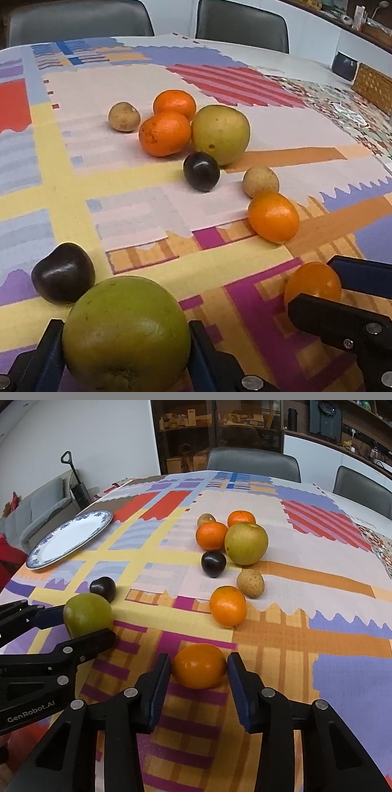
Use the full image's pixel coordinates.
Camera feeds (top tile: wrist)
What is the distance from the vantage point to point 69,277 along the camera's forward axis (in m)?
0.12

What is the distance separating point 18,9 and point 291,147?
26.39 inches

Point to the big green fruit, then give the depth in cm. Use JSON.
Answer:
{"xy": [127, 336], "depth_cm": 8.1}

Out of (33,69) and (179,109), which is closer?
(179,109)

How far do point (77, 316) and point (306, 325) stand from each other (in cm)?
10.3

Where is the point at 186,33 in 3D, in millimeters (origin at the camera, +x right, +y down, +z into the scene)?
(0, -738, 1196)

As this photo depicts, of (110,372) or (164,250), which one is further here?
(164,250)

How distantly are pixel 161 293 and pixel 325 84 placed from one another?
29.75 inches

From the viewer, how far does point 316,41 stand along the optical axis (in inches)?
61.63

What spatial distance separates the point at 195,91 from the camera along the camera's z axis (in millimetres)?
374

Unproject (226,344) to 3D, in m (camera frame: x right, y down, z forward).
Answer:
(0.018, 0.070, 0.130)

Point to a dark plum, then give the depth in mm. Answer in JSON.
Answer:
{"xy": [64, 272], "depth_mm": 117}

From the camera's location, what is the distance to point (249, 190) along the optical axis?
213mm

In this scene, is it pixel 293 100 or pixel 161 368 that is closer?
pixel 161 368

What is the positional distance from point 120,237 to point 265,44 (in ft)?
3.37

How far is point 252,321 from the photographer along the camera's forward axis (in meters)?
0.14

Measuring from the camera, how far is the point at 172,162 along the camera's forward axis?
0.23 m

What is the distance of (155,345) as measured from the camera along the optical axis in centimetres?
8.4

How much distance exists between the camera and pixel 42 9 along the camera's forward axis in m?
0.54
